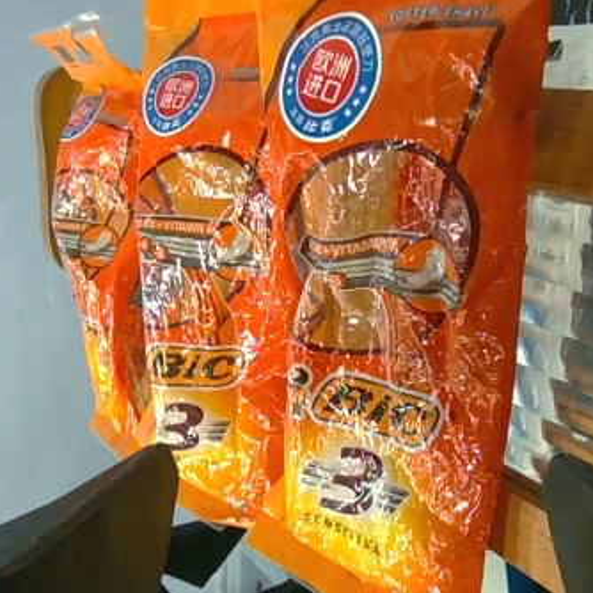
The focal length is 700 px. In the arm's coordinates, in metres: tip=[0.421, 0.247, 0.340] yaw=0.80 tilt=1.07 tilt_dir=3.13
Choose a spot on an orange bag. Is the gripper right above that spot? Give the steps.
Orange bag: pixel (403, 50)
Where the gripper would land: (412, 449)
Offset right in the picture ~ 0.012 m
Offset up in the picture ~ 0.081 m
Picture right, in the arm's axes = (cos(yaw), sin(yaw)) = (cos(0.80), sin(0.80)) = (0.697, 0.717)
Picture up, in the arm's axes = (-sin(yaw), cos(yaw)) = (-0.717, 0.697)
Move = offset right * picture right + offset up * picture up = 0.012 * (0.697, 0.717) + 0.081 * (-0.717, 0.697) = (-0.050, 0.065) m
New position = tip + move = (0.421, 0.247) + (-0.050, 0.065) = (0.371, 0.312) m
Length of the move = sqrt((-0.050)**2 + 0.065**2) = 0.082 m
Lined up (within 0.02 m)? 0.082 >= 0.02, so no
